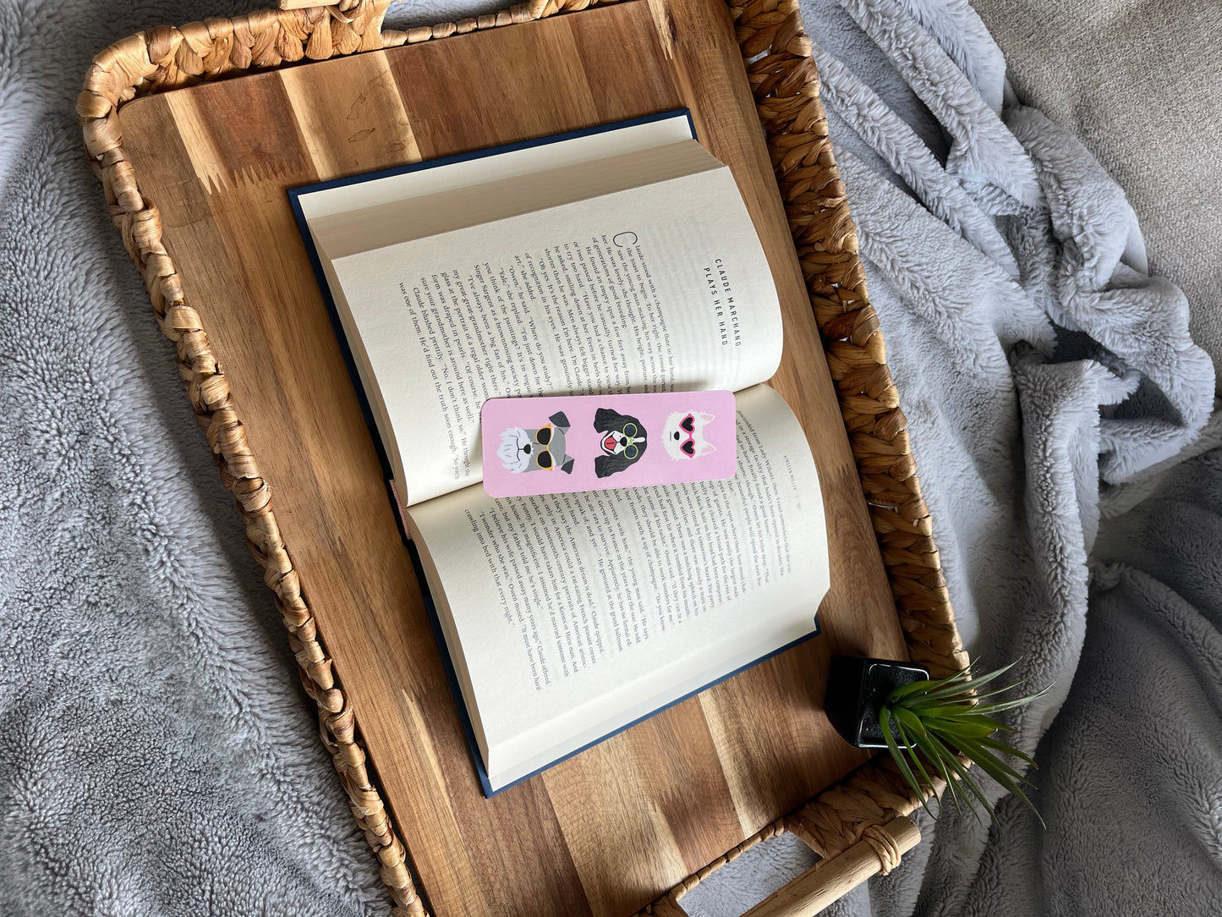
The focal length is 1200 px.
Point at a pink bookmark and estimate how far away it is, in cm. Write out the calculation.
Pixel: (606, 441)
Edges: (484, 450), (733, 433)
Span in pixels = √((733 - 484)² + (450 - 433)²) = 250 px
Real span ≈ 13.8 cm
Distance from the camera = focal length × real span / span in pixels = 1200 × 13.8 / 250 = 66.2 cm
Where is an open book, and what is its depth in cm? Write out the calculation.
Pixel: (584, 328)
Edges: (506, 147), (648, 714)
Span in pixels = √((648 - 506)² + (714 - 147)²) = 585 px
Real span ≈ 32.3 cm
Distance from the camera = focal length × real span / span in pixels = 1200 × 32.3 / 585 = 66.3 cm
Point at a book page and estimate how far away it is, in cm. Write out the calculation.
Pixel: (560, 315)
Edges: (369, 362), (765, 260)
Span in pixels = √((765 - 369)² + (362 - 260)²) = 409 px
Real span ≈ 22.3 cm
Distance from the camera = focal length × real span / span in pixels = 1200 × 22.3 / 409 = 65.4 cm
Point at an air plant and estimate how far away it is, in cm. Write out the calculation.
Pixel: (953, 735)
Edges: (887, 696), (1043, 820)
Span in pixels = √((1043 - 887)² + (820 - 696)²) = 199 px
Real span ≈ 12.3 cm
Distance from the camera = focal length × real span / span in pixels = 1200 × 12.3 / 199 = 74.2 cm
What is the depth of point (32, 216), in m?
0.654
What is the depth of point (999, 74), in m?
0.930
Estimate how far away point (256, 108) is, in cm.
63.3
